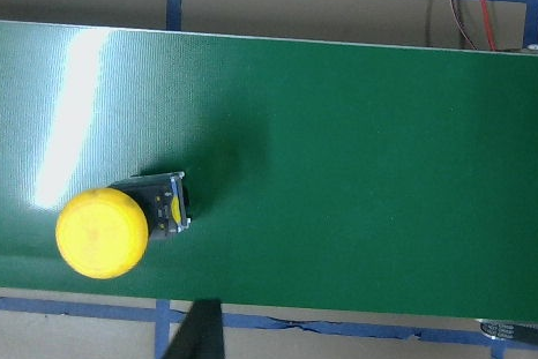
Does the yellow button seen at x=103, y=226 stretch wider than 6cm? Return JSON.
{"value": false}
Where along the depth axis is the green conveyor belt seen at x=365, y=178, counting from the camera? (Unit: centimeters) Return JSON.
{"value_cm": 30}
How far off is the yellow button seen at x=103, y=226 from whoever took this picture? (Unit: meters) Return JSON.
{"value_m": 0.25}
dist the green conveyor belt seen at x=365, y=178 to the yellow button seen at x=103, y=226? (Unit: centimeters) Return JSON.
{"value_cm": 13}
